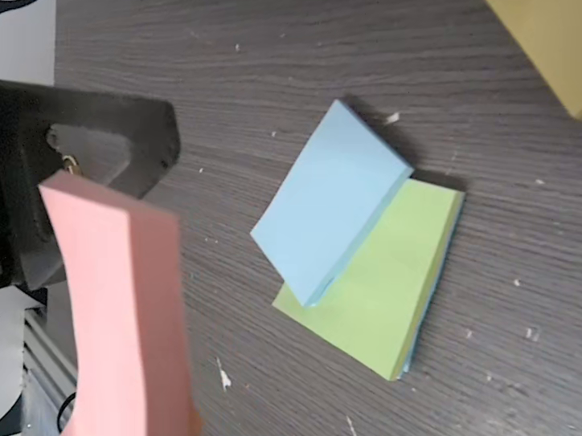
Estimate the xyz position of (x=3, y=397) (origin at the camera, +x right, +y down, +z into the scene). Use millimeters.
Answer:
(-370, 215, 619)

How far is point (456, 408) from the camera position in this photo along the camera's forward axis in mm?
230

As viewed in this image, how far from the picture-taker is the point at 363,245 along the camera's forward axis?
0.251 m

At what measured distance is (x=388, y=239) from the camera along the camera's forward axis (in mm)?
242

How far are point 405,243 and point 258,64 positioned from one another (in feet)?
0.432

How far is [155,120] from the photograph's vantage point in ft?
0.463

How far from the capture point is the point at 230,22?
32.7 centimetres

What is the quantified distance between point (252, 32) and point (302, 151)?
74 millimetres

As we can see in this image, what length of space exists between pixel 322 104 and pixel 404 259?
0.278ft

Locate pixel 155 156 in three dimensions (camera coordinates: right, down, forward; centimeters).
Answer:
(-3.7, -1.5, 14.2)

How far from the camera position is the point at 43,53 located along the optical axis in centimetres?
57.4

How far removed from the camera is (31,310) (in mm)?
607

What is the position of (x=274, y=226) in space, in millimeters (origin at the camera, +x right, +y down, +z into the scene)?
(-11, 5, 279)

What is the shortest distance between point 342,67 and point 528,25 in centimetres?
8.6

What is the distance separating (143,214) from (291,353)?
0.785 feet

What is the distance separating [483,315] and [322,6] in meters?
0.151

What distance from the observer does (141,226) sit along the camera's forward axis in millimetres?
65

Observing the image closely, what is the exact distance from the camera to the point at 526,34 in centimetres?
20.3
